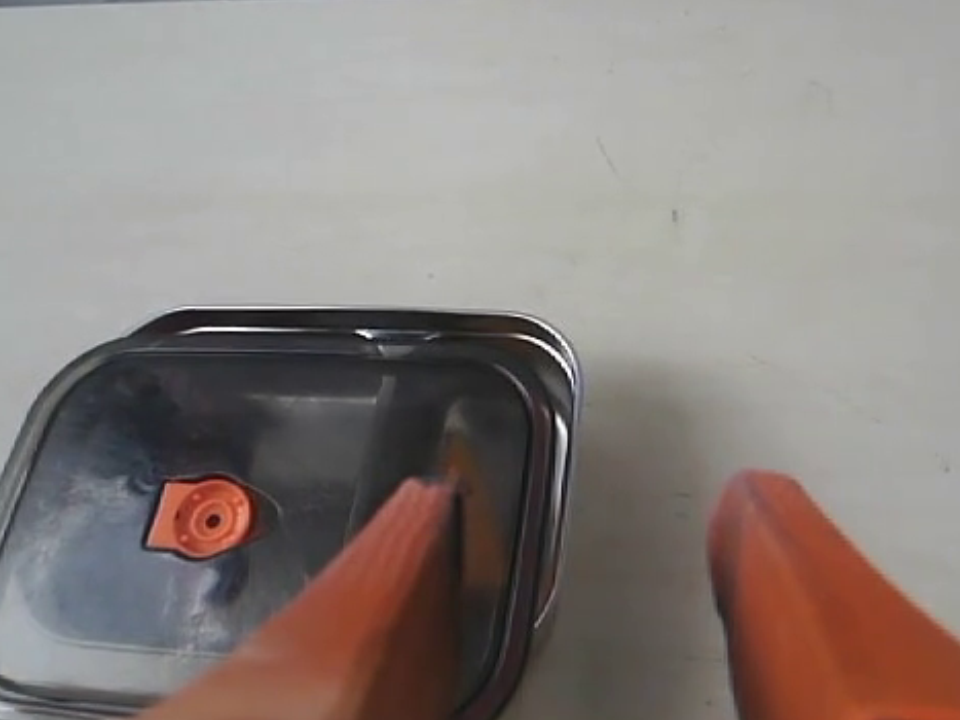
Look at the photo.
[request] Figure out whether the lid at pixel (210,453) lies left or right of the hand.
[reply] left
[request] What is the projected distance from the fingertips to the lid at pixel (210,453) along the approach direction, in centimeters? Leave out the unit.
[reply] 26.3
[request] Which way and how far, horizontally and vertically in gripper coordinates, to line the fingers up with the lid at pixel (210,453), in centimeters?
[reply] left by 15.6 / down by 13.9
